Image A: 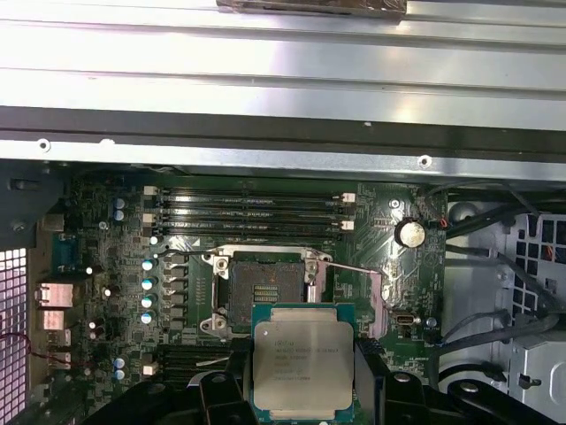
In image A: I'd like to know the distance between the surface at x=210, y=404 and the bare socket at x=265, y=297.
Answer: 185 mm or so.
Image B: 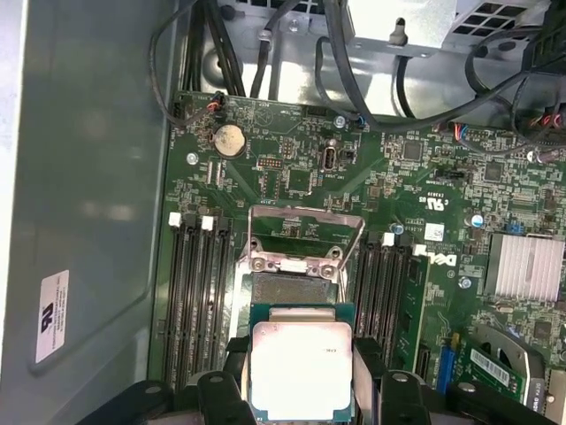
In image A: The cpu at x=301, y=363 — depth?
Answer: About 145 mm.
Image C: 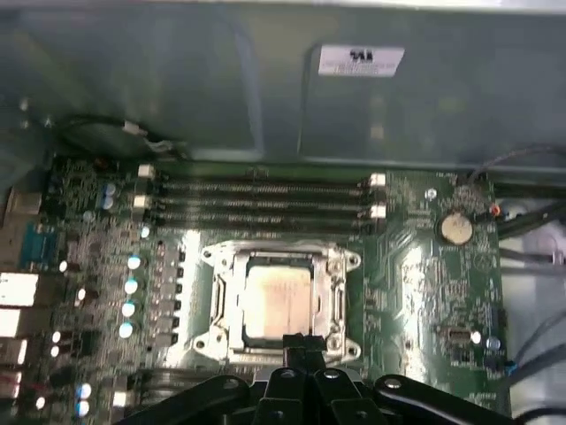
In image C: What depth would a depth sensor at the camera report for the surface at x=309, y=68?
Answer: Approximately 140 mm.
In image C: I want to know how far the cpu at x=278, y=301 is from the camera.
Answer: 216 mm.
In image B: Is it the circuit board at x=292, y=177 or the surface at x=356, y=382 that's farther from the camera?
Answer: The circuit board at x=292, y=177 is the farther one.
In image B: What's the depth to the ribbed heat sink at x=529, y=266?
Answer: Maybe 235 mm.
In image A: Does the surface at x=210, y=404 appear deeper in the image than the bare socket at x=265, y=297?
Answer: no
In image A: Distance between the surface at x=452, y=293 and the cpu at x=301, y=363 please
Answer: Approximately 207 mm.
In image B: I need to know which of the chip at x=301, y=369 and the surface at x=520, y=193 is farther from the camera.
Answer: It's the surface at x=520, y=193.
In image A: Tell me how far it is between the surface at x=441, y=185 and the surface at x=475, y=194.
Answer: I get 50 mm.
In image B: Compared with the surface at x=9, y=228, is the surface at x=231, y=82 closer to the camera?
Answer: no
